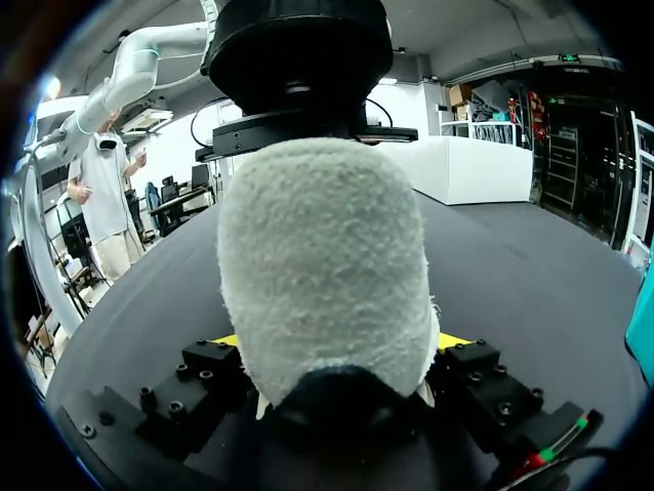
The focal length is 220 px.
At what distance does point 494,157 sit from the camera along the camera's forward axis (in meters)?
0.327

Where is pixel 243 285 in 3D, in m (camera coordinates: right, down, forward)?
(-0.024, 0.011, 0.058)

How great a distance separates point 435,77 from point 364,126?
5.493 meters

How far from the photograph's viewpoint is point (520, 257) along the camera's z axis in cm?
18.4

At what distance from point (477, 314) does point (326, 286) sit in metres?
0.149

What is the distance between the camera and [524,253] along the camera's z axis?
0.189 m

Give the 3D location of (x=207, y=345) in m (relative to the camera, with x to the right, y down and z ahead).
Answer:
(-0.050, 0.041, 0.073)

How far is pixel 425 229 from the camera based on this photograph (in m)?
0.291

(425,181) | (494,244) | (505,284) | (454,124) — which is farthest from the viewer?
(454,124)

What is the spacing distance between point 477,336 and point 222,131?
211 millimetres

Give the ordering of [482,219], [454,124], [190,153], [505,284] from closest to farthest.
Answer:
1. [505,284]
2. [482,219]
3. [454,124]
4. [190,153]

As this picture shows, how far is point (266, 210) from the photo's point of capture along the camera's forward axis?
0.053m

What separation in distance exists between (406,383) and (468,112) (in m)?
4.297

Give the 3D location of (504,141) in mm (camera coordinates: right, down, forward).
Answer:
(2611, -1600, 2110)

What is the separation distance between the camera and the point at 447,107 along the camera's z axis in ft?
11.785

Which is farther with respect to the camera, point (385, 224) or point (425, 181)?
point (425, 181)

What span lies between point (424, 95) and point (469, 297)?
17.320 feet

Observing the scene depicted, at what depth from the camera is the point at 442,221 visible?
1.021ft

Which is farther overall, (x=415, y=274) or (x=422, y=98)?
(x=422, y=98)

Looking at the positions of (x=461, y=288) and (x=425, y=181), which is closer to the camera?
(x=461, y=288)

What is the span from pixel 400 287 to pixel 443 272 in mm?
167

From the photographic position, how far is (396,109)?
3851 mm

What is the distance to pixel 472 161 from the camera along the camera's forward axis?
33.4cm
